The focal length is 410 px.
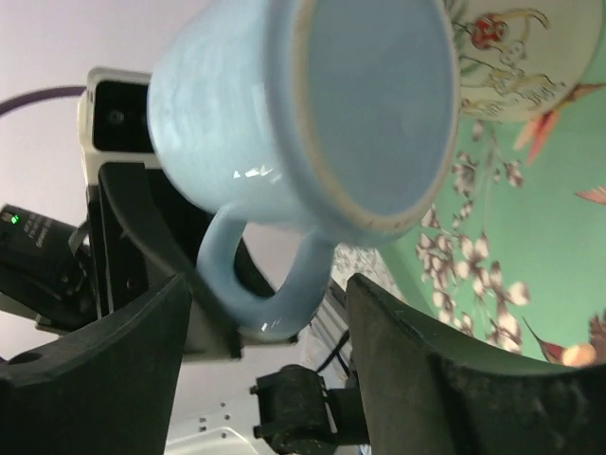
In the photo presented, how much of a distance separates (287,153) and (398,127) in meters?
0.04

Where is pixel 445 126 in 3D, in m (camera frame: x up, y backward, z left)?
(0.031, -0.130, -0.044)

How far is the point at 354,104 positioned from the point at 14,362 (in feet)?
0.31

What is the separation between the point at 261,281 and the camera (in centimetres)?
16.4

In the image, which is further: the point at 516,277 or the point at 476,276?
the point at 476,276

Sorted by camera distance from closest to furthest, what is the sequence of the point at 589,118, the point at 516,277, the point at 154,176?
the point at 154,176, the point at 589,118, the point at 516,277

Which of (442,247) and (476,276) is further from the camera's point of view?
(442,247)

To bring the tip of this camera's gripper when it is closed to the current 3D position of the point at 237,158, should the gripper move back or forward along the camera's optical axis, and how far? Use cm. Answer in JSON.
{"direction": "back", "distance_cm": 3.3}

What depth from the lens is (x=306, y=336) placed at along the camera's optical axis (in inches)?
30.94

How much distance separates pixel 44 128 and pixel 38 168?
6.2cm

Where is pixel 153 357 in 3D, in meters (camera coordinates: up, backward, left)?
(-0.034, -0.103, 0.039)

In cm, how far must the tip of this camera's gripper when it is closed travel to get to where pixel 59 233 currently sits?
17.5

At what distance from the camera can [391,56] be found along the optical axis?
115 millimetres

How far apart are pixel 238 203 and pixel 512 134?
10.95 inches

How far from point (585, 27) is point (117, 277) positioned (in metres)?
0.31

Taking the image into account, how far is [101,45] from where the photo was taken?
0.59 meters

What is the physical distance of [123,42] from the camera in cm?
59.3

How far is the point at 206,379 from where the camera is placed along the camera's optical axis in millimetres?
746

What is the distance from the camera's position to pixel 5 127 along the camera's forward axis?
0.57 m

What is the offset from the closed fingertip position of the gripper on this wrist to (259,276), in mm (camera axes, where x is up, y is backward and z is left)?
(0, -18, 4)

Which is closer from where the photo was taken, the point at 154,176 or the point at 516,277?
the point at 154,176

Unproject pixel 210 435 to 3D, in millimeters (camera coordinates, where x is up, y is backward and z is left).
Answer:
(-221, -424, 98)

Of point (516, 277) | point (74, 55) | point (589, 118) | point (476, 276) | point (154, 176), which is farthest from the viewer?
point (74, 55)

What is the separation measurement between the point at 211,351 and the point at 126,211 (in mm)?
80

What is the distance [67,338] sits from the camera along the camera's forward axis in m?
0.08

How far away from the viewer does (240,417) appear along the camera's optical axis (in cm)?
43.2

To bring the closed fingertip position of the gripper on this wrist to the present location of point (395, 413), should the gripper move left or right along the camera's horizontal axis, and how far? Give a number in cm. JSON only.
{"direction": "right", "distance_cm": 3.4}
